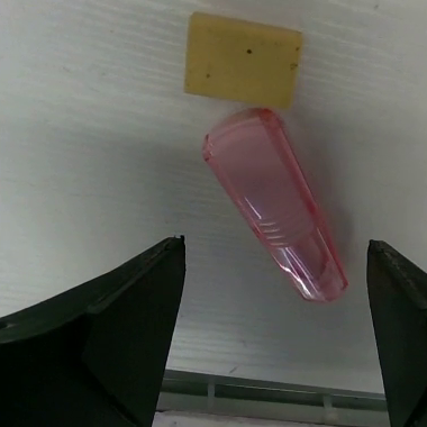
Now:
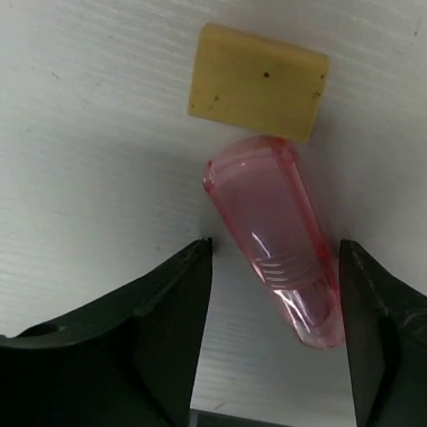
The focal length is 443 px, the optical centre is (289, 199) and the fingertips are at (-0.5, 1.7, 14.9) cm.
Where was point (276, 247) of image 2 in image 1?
[271, 208]
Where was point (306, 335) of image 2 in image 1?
[307, 290]
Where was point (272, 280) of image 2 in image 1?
[270, 238]
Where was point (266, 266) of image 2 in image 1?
[264, 226]
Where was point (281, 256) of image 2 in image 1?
[276, 215]
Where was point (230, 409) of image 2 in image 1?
[244, 372]
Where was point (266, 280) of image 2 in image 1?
[265, 239]
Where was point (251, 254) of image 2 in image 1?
[249, 216]
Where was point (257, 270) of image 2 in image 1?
[256, 230]
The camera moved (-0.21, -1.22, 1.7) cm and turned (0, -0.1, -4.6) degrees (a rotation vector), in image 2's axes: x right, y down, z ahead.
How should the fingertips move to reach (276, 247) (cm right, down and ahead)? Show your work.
Same point in image 1: (271, 208)
Lens distortion: small
Corrected for the turn = (271, 208) rotated by (0, 0.1, 4.6) degrees = (271, 207)
Shift in y = 207 − 247 = -40 px
Pixels from centre = 207 − 199 = 8 px
Depth = (focal length × move down − pixels from centre × move ahead) ÷ shift = (443 × (-1.22) − 8 × 1.7) ÷ (-40) = (-540.46 − 13.6) ÷ (-40) = -554.06 ÷ (-40) = 13.9 cm
Right of the camera = (x − centre x) × depth ÷ focal length = (276 − 289) × 13.9 ÷ 443 = -0.4 cm
Down from the camera = (y − centre y) × depth ÷ focal length = (247 − 199) × 13.9 ÷ 443 = 1.5 cm
Offset = (right, down, depth) − fingertips = (-0.4, 1.5, 13.9) − (-0.5, 1.7, 14.9) = (0.1, -0.2, -1.0) cm
Between the fingers? yes
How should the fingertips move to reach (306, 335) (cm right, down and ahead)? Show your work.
Same point in image 1: (307, 290)
Lens distortion: small
Corrected for the turn = (307, 290) rotated by (0, 0.1, 4.6) degrees = (300, 291)
Shift in y = 291 − 335 = -44 px
Pixels from centre = 291 − 199 = 92 px
Depth = (focal length × move down − pixels from centre × move ahead) ÷ shift = (443 × (-1.22) − 92 × 1.7) ÷ (-44) = (-540.46 − 156.4) ÷ (-44) = -696.86 ÷ (-44) = 15.8 cm
Right of the camera = (x − centre x) × depth ÷ focal length = (306 − 289) × 15.8 ÷ 443 = 0.6 cm
Down from the camera = (y − centre y) × depth ÷ focal length = (335 − 199) × 15.8 ÷ 443 = 4.9 cm
Offset = (right, down, depth) − fingertips = (0.6, 4.9, 15.8) − (-0.5, 1.7, 14.9) = (1.1, 3.2, 0.9) cm
Between the fingers? no
